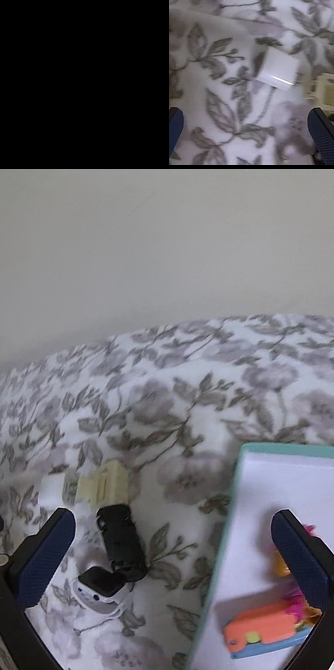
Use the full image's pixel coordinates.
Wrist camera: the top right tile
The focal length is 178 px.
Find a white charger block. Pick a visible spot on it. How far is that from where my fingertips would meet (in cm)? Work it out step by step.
Where the fingertips would meet: pixel (244, 108), depth ≈ 13.1 cm
White charger block: pixel (277, 70), depth ≈ 20.0 cm
Forward = object depth − fingertip depth = 20.0 − 13.1 = 6.9 cm
Right of the fingertips ≈ 3.8 cm
Down from the fingertips ≈ -2.5 cm
Total distance = √(forward² + right² + down²) = √(6.9² + 3.8² + (-2.5)²) = 8.3 cm
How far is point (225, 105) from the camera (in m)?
0.200
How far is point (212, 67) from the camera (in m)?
0.212
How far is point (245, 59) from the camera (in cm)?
22.5
